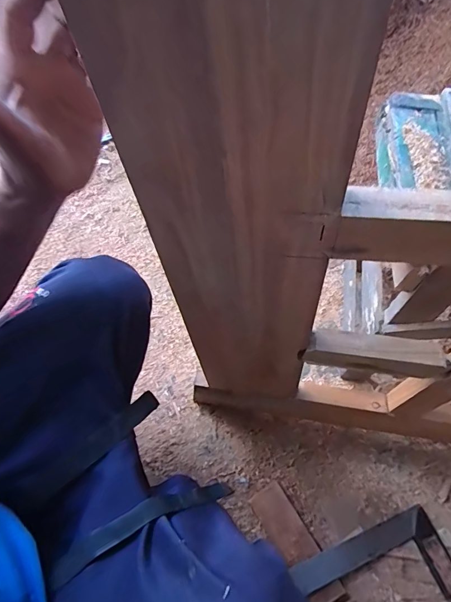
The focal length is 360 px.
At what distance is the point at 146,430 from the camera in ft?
2.357

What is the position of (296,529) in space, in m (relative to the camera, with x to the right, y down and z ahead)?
(0.119, 0.372, 0.623)

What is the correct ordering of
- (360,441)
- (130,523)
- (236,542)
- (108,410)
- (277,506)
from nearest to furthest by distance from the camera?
(236,542)
(130,523)
(108,410)
(277,506)
(360,441)

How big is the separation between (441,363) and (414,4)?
1026 millimetres

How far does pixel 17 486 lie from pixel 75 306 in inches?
7.85

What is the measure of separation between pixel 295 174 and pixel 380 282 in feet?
1.329

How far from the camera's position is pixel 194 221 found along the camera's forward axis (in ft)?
0.921

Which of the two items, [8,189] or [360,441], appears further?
[360,441]

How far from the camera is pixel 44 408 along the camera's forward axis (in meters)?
0.409

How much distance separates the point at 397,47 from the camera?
37.23 inches

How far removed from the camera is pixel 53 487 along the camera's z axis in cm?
40.8

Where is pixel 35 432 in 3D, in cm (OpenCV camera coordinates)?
(-20.6, 14.0, 40.8)

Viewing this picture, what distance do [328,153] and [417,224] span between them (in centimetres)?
8.7

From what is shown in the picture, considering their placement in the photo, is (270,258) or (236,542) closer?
(270,258)

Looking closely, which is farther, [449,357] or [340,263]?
[340,263]

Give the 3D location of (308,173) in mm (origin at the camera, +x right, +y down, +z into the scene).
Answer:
(53, -81, 223)

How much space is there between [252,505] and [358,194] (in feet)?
1.953

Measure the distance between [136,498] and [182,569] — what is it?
0.345 ft

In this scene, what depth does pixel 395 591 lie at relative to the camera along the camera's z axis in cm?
62.1

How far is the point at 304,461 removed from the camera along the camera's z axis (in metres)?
0.705

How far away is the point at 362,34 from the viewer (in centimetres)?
15.3

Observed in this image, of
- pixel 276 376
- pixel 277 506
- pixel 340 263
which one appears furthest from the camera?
pixel 340 263

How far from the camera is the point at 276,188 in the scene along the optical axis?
9.41 inches
